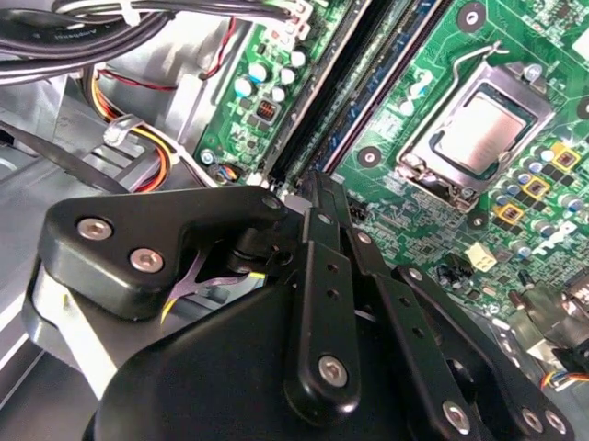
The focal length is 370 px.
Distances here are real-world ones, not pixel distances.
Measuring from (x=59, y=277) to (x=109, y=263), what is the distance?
12mm

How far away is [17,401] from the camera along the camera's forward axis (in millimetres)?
161

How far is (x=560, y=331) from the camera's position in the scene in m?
0.206

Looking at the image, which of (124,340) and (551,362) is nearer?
(124,340)

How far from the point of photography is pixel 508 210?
0.651 ft

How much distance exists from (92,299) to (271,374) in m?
0.038

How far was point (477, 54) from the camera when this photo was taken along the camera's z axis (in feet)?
0.529

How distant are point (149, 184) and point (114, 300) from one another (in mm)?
113

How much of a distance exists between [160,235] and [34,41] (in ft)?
0.257

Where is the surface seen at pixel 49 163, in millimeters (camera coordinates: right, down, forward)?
(-92, -21, 136)

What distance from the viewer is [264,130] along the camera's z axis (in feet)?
0.605

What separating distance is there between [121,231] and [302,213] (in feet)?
0.234

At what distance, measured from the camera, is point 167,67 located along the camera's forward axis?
0.187 metres

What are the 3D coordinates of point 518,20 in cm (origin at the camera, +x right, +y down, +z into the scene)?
(9.7, -8.5, 15.5)

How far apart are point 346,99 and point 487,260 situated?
0.121 metres

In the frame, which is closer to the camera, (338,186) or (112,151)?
(338,186)

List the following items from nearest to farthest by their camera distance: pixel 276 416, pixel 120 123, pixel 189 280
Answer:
pixel 276 416, pixel 189 280, pixel 120 123

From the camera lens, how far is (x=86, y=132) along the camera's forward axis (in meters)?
0.165

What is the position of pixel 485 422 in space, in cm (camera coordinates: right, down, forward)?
(4.6, 4.9, 8.6)

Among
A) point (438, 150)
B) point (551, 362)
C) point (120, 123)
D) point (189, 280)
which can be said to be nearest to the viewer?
point (189, 280)

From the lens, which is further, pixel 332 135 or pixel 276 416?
pixel 332 135

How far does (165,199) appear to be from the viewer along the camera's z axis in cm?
9.4

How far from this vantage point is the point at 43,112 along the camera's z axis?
5.60 inches
